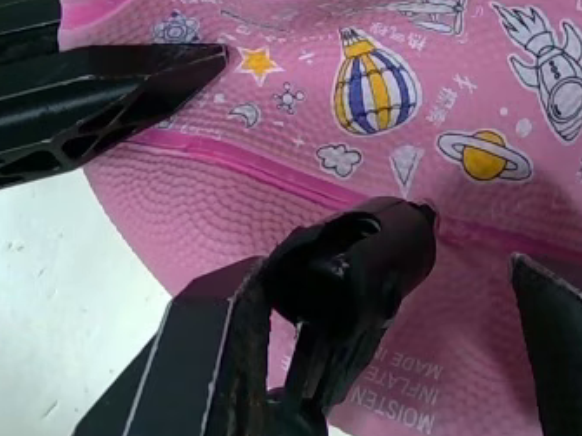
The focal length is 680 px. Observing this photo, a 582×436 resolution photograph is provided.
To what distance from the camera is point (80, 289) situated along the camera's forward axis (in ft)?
0.964

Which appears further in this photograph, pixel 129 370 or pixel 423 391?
pixel 423 391

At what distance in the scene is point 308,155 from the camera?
0.154 metres

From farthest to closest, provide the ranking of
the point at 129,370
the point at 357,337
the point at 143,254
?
the point at 143,254 → the point at 357,337 → the point at 129,370

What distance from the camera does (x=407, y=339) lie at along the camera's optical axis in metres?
0.126

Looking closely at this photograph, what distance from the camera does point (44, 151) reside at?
0.513 feet

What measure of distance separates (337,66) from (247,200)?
37 millimetres

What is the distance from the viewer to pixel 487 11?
0.117 meters

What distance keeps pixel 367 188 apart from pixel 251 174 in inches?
1.16

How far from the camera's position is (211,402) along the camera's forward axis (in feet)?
0.211

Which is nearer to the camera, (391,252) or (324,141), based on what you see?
(391,252)

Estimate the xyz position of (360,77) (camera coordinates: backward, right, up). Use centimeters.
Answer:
(-14.2, 1.4, 2.9)

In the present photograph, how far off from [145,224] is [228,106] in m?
0.037

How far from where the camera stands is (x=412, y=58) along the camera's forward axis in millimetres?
132

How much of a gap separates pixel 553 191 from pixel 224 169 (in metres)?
0.078

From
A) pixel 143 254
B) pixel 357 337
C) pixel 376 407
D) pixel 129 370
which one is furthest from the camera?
pixel 143 254

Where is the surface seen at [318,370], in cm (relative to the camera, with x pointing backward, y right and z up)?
(-9.5, 0.4, -2.1)

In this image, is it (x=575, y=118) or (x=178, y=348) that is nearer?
(x=178, y=348)

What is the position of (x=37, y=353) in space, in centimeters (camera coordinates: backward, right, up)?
(-29.2, -10.7, -5.7)

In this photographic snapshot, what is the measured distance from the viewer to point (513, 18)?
4.49 inches

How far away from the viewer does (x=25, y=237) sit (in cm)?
31.8

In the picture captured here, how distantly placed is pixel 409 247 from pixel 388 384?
1.43 inches

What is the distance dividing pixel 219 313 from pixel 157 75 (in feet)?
0.295
